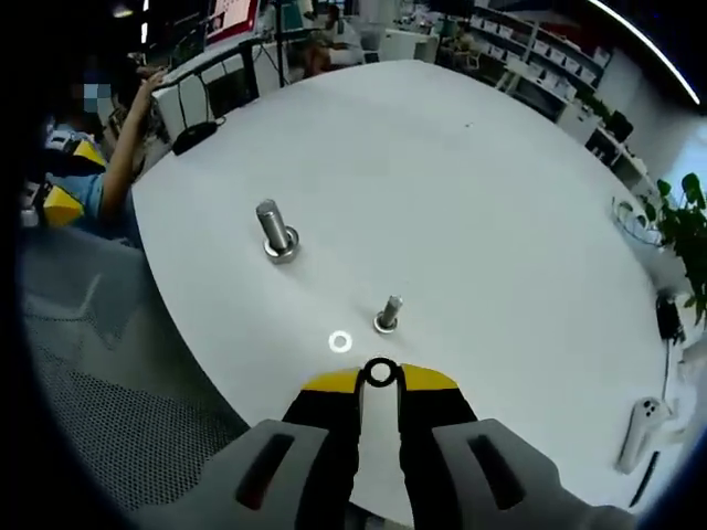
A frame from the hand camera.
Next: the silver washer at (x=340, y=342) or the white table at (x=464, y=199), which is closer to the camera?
silver washer
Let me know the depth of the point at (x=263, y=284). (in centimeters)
21
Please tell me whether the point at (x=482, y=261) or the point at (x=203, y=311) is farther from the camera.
point at (x=482, y=261)
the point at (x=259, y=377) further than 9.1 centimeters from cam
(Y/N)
Y
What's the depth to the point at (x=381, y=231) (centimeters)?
25
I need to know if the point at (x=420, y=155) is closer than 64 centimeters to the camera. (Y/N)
Y
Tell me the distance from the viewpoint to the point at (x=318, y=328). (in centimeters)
20
